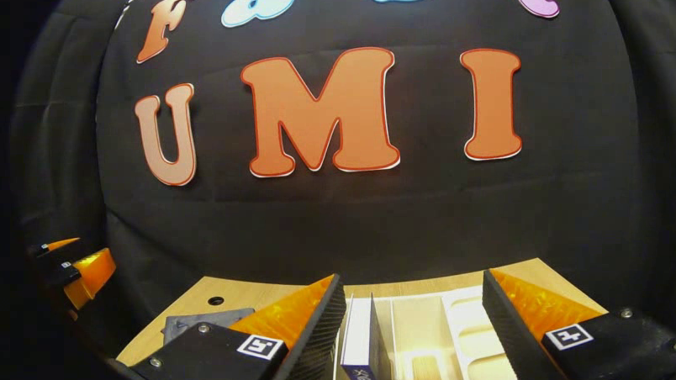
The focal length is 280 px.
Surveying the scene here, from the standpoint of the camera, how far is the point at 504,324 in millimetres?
91

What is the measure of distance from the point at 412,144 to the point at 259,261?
565 millimetres

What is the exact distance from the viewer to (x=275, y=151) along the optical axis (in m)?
0.60

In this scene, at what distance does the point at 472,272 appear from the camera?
2.160ft

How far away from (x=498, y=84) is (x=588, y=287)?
2.851 feet

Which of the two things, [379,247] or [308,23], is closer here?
[308,23]

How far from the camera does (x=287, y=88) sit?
53.8 centimetres

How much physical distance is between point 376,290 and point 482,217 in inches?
13.81

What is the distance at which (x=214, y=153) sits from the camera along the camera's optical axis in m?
0.63

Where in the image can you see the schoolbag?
(203, 320)

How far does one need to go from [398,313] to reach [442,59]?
1.802 ft

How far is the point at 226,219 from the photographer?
709 mm

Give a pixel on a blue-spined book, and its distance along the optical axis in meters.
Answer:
[365, 358], 0.228 meters

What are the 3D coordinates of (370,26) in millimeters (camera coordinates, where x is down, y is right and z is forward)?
(-382, 47, 464)

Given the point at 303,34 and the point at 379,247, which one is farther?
the point at 379,247

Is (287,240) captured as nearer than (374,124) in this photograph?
No

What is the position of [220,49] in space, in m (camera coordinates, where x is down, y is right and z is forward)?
(-0.366, -0.313, 0.531)

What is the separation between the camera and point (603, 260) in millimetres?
533

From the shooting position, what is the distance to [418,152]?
0.55 m
